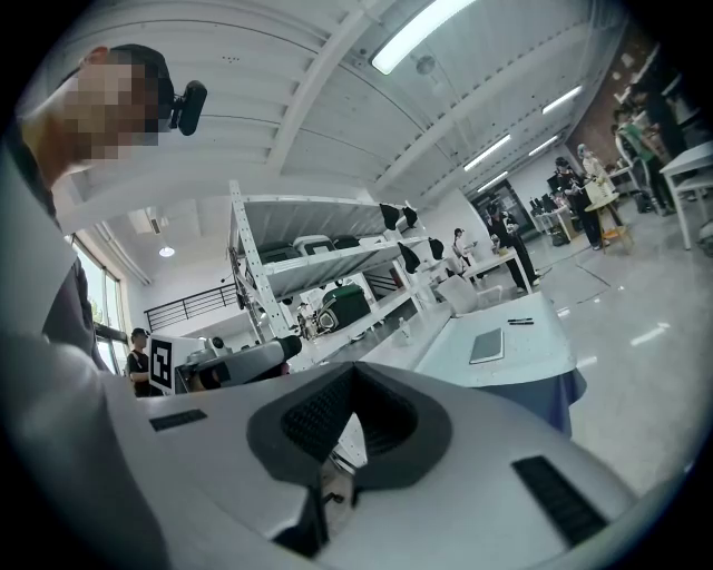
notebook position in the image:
x=487, y=347
